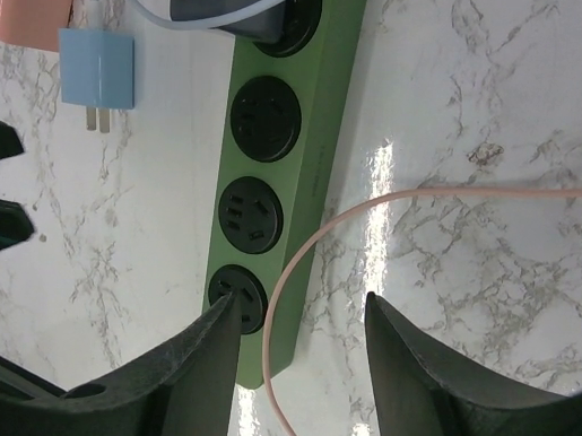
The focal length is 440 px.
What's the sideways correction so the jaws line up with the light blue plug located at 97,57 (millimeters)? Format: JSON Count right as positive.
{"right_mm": -115}
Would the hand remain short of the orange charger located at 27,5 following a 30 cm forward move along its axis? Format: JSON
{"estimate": false}
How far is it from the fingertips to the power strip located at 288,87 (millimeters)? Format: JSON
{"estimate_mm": 93}
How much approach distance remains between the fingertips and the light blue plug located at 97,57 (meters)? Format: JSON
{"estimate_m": 0.161}
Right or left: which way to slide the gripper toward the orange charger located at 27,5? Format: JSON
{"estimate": "left"}
